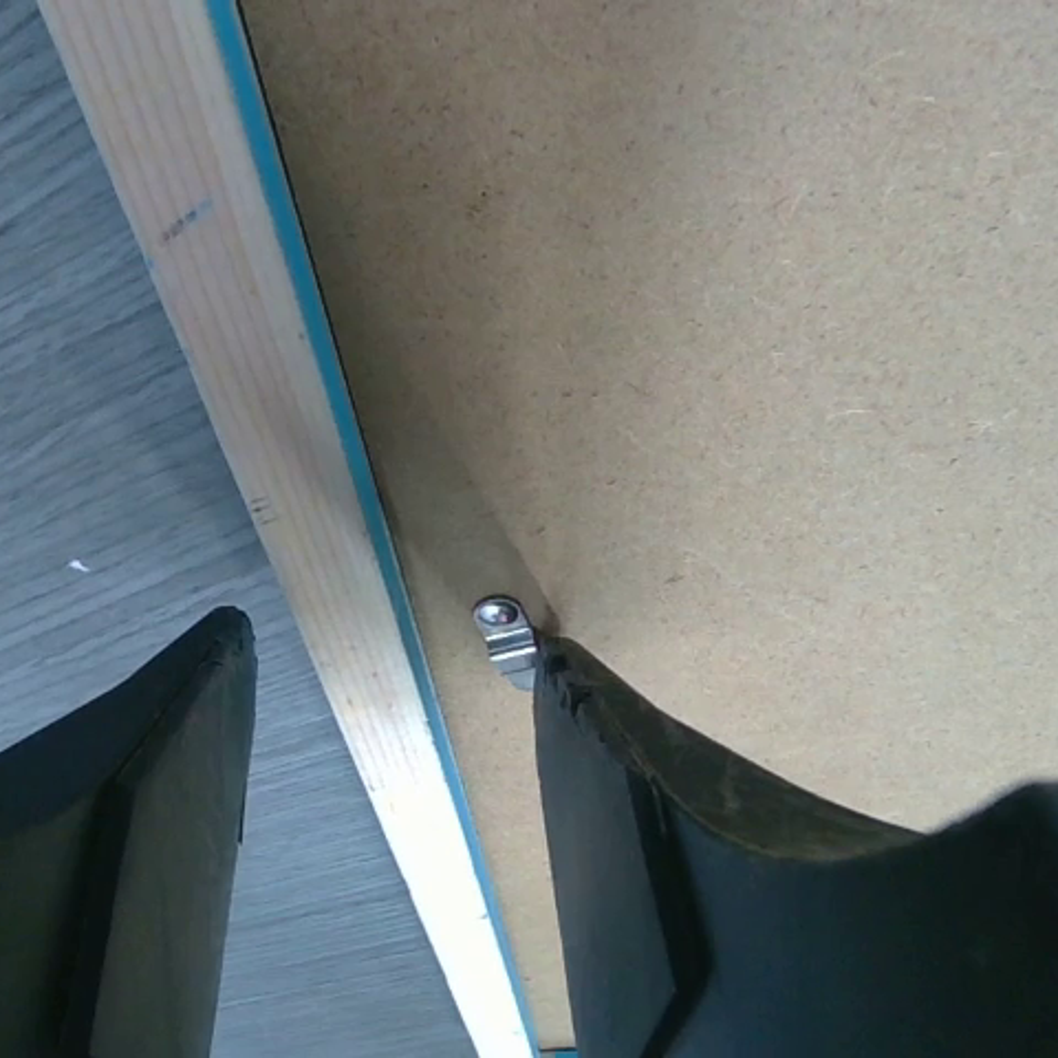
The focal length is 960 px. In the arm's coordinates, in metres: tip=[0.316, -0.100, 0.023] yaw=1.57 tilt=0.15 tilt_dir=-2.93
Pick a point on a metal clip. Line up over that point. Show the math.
Metal clip: at (508, 633)
Where the gripper would land: (394, 644)
Gap right in the picture ~ 0.019 m
Gap up in the picture ~ -0.007 m
Picture right, in the arm's axes = (cos(yaw), sin(yaw)) = (cos(1.57), sin(1.57)) = (0.001, 1.000)
Picture up, in the arm's axes = (-sin(yaw), cos(yaw)) = (-1.000, 0.001)
Move = gap right * picture right + gap up * picture up = 0.019 * (0.001, 1.000) + (-0.007) * (-1.000, 0.001) = (0.007, 0.019) m
New position = tip + move = (0.316, -0.100) + (0.007, 0.019) = (0.323, -0.081) m
Length of the move = sqrt(0.007**2 + 0.019**2) = 0.02025 m
Lined up to begin with (within 0.02 m)? 0.02025 >= 0.02, so no
